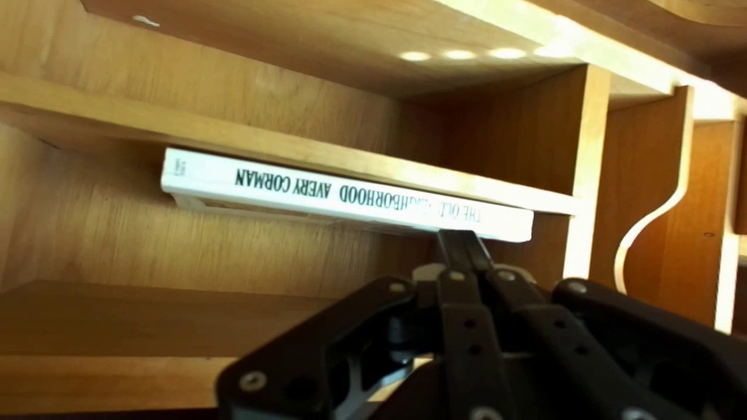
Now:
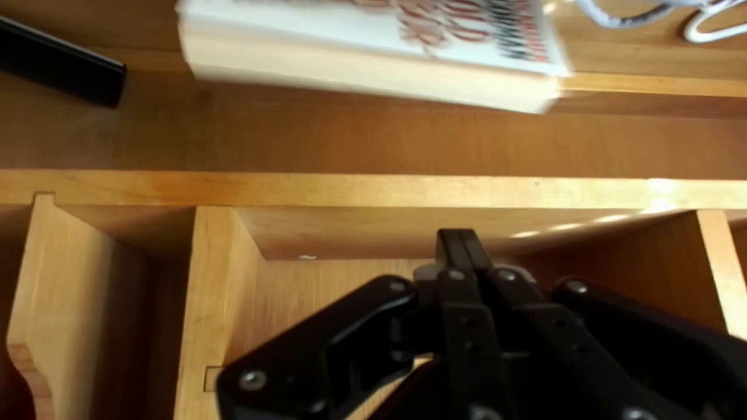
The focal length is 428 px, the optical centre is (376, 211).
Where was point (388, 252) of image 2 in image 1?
[254, 44]
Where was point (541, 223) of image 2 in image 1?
[434, 37]
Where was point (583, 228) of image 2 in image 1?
[476, 64]
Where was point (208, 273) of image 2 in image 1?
out of view
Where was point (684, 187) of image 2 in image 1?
[585, 35]
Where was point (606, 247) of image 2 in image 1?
[489, 104]
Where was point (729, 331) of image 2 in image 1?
[574, 186]
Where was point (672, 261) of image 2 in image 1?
[547, 117]
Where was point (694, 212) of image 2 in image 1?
[585, 68]
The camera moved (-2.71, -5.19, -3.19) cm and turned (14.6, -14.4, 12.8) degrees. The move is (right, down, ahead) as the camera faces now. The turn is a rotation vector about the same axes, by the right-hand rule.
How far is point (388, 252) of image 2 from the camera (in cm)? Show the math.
Same point in image 1: (254, 44)
Lens distortion: small
Without the rotation = (254, 44) rotated by (-14.6, 14.4, -12.8) degrees = (349, 181)
Disparity in y = 181 - 252 = -71 px
Pixels from centre = 181 - 211 = -30 px
Depth = (focal length · move down - pixels from centre · move ahead) / disparity = (428 · (-5.19) - (-30) · (-3.19)) / (-71) = (-2221.32 - 95.7) / (-71) = -2317.02 / (-71) = 32.6 cm
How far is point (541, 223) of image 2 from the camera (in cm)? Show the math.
Same point in image 1: (434, 37)
Lens distortion: small
Without the rotation = (434, 37) rotated by (-14.6, 14.4, -12.8) degrees = (512, 128)
Disparity in y = 128 - 223 = -95 px
Pixels from centre = 128 - 211 = -83 px
Depth = (focal length · move down - pixels from centre · move ahead) / disparity = (428 · (-5.19) - (-83) · (-3.19)) / (-95) = (-2221.32 - 264.77) / (-95) = -2486.09 / (-95) = 26.2 cm
